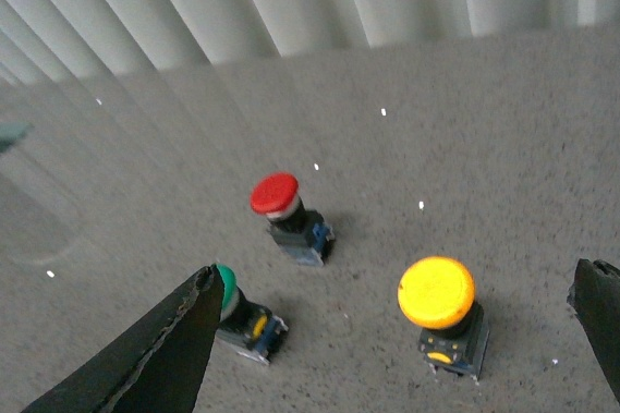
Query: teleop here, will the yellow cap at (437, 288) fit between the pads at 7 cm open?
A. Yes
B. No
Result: A.
